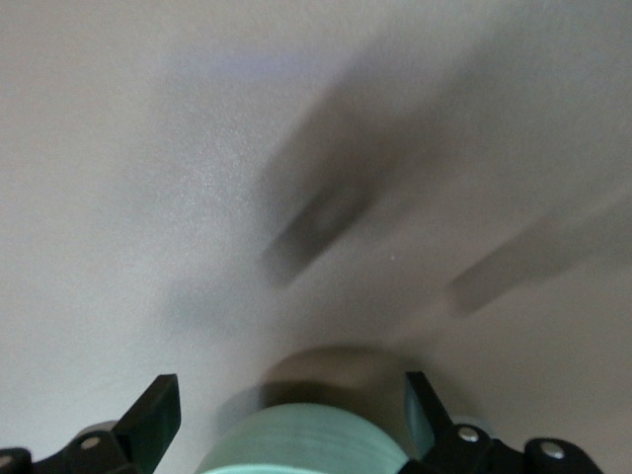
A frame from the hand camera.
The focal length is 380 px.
The depth of the spot at x=473, y=444 is 9.9 centimeters.
Of the spot at x=595, y=97 and the spot at x=322, y=450, the camera is closer to the spot at x=595, y=97.
The spot at x=567, y=457 sits 9.2 centimeters from the camera.
